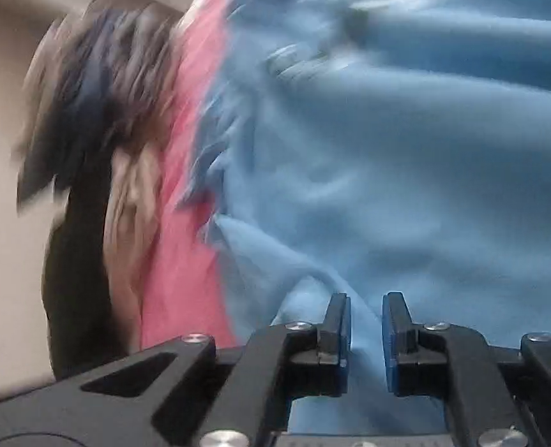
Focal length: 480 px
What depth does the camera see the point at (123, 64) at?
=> 58 cm
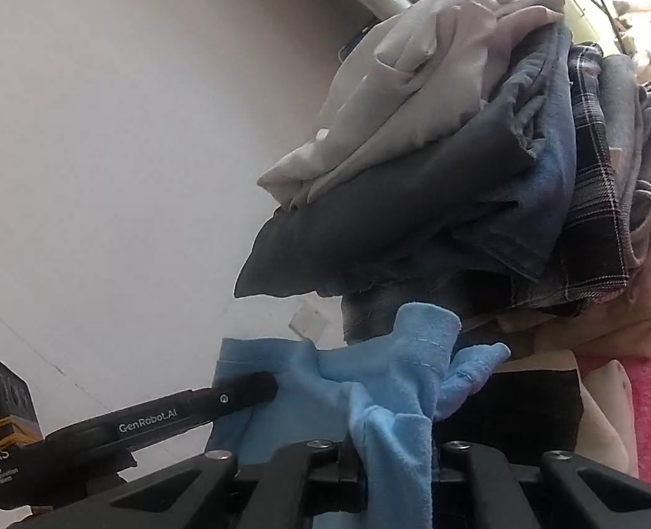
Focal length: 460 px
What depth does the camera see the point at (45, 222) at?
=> 86 cm
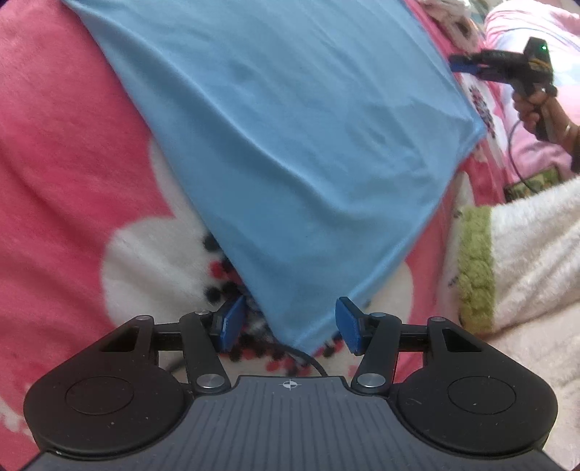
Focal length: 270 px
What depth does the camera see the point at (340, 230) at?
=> 18 cm
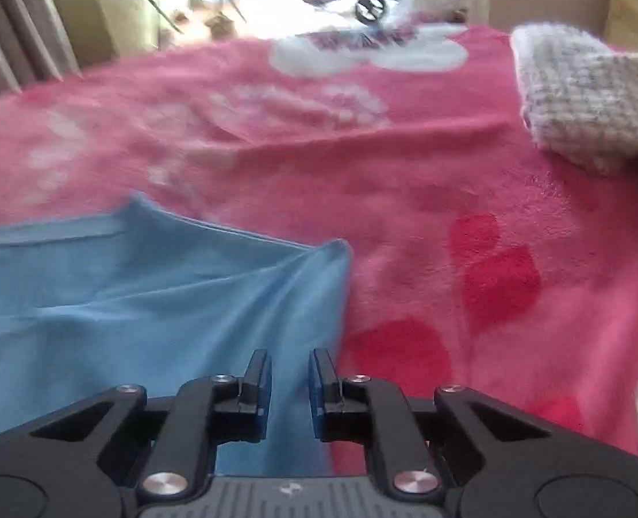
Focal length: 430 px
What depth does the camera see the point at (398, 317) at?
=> 20 cm
